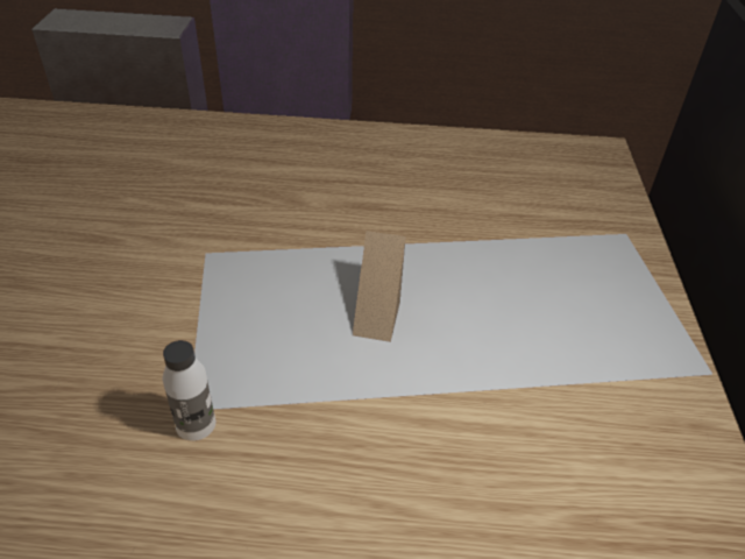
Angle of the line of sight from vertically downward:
48 degrees
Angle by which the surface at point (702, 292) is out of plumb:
0 degrees
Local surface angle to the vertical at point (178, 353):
90 degrees
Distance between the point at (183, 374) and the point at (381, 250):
0.29 m
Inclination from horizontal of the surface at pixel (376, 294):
57 degrees
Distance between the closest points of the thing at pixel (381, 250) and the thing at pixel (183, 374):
0.20 m
